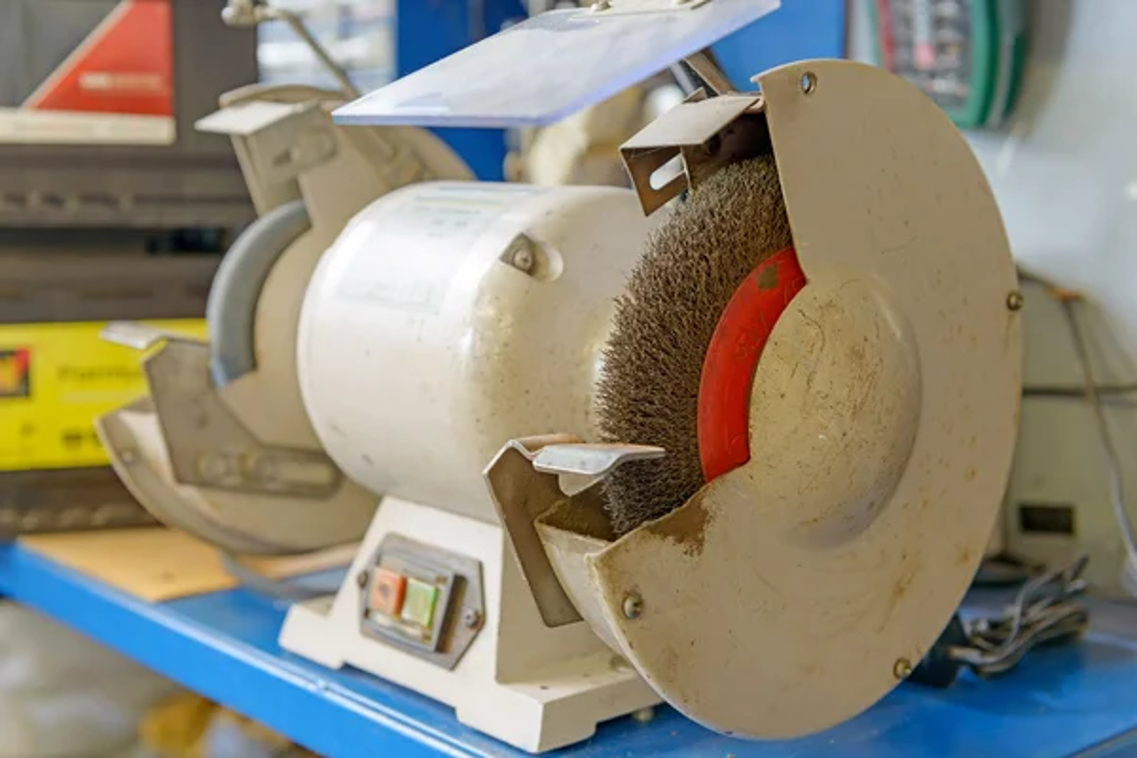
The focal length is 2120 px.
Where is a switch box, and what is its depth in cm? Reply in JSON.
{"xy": [421, 599], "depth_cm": 90.0}
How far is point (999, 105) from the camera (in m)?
1.12
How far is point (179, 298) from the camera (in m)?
1.23
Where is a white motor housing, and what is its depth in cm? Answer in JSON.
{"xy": [461, 330], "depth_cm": 83.9}
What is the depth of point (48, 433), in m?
1.20
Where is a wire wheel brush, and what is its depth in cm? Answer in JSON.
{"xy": [681, 330], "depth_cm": 75.0}
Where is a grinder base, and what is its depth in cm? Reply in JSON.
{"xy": [501, 647], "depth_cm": 86.7}
